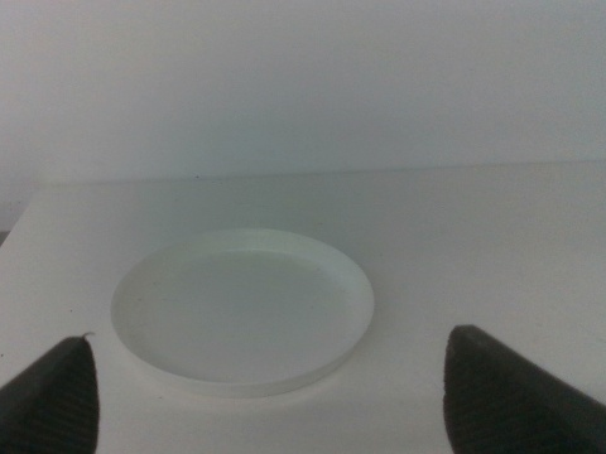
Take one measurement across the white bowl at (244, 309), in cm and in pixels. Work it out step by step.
Actual span ≈ 18.6 cm
Opposite edges: (111, 313), (373, 313)
Apparent span = 373 - 111 = 262 px
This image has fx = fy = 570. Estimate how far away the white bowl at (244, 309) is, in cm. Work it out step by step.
Depth = focal length · actual span / apparent span = 570 · 18.6 / 262 = 40.5 cm
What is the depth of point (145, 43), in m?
0.570
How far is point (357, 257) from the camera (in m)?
0.486
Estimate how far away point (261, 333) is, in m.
0.400
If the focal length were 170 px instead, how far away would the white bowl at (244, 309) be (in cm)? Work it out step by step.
Depth = focal length · actual span / apparent span = 170 · 18.6 / 262 = 12.1 cm
